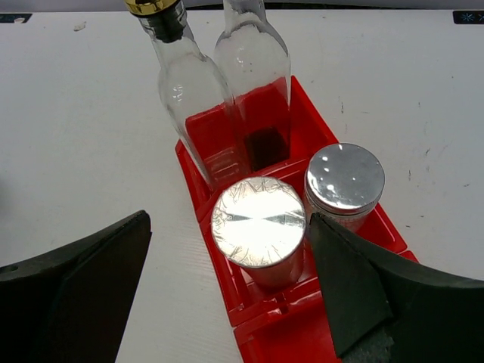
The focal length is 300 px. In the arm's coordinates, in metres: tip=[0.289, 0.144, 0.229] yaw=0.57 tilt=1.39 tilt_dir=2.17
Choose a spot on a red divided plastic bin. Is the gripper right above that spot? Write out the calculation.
Red divided plastic bin: pixel (286, 310)
Going straight down, the gripper lands at: (247, 252)
Gap right in the picture ≈ 0.021 m
Gap up in the picture ≈ -0.029 m
Picture right, in the arm's axes = (cos(yaw), sin(yaw)) = (cos(0.57), sin(0.57)) = (0.842, 0.540)
Picture up, in the arm's axes = (-sin(yaw), cos(yaw)) = (-0.540, 0.842)
Move = gap right × picture right + gap up × picture up = 0.021 × (0.842, 0.540) + (-0.029) × (-0.540, 0.842) = (0.033, -0.013) m
Goal = tip + move = (0.289, 0.144) + (0.033, -0.013) = (0.322, 0.131) m
Length of the move = √(0.033² + (-0.013)²) = 0.035 m
Lined up (within 0.02 m)? 0.035 ≥ 0.02, so no
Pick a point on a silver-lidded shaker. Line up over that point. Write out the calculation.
Silver-lidded shaker: pixel (258, 215)
Going straight down, the gripper lands at: (247, 252)
Gap right in the picture ≈ 0.006 m
Gap up in the picture ≈ 0.027 m
Picture right, in the arm's axes = (cos(yaw), sin(yaw)) = (cos(0.57), sin(0.57)) = (0.842, 0.540)
Picture up, in the arm's axes = (-sin(yaw), cos(yaw)) = (-0.540, 0.842)
Move = gap right × picture right + gap up × picture up = 0.006 × (0.842, 0.540) + 0.027 × (-0.540, 0.842) = (-0.010, 0.026) m
Goal = tip + move = (0.289, 0.144) + (-0.010, 0.026) = (0.279, 0.170) m
Length of the move = √((-0.010)² + 0.026²) = 0.028 m
Already lined up (within 0.02 m)? 0.028 ≥ 0.02, so no
